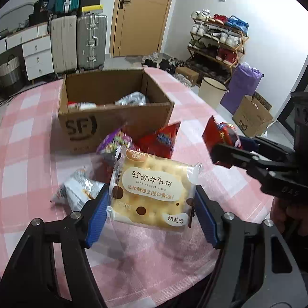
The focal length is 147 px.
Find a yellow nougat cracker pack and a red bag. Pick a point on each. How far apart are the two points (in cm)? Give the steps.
Yellow nougat cracker pack: at (152, 193), depth ~ 10.6 cm
Red bag: at (160, 140), depth ~ 31.9 cm
Difference across the image ~ 5.6 cm
Depth difference = 31.9 - 10.6 = 21.3 cm
Distance = sqrt(difference across the image**2 + depth difference**2) = sqrt(5.6**2 + 21.3**2) = 22.0 cm
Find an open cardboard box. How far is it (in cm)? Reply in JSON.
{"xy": [114, 118], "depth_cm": 28.9}
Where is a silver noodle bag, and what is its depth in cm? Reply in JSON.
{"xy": [75, 189], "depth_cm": 20.4}
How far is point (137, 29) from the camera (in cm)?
243.8
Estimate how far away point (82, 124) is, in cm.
26.9
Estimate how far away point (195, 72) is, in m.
2.156
